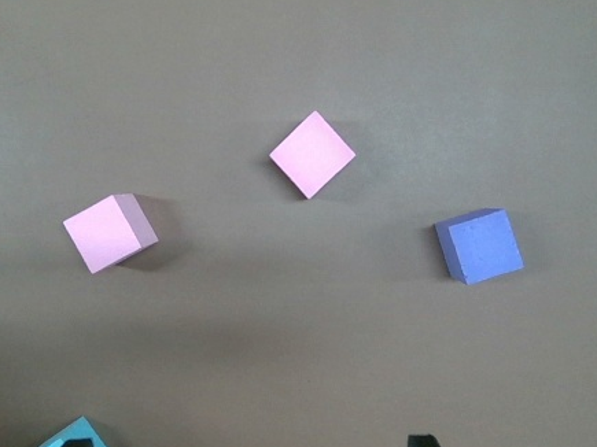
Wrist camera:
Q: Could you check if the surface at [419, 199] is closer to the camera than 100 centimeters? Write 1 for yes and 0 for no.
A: 1
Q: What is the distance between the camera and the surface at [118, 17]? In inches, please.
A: 22.3 inches
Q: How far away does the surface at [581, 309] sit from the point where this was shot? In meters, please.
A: 0.575 meters
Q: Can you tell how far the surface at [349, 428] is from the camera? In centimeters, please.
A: 59.1 centimeters
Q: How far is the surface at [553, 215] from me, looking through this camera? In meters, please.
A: 0.569 meters
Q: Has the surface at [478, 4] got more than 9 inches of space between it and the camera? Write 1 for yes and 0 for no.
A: 1
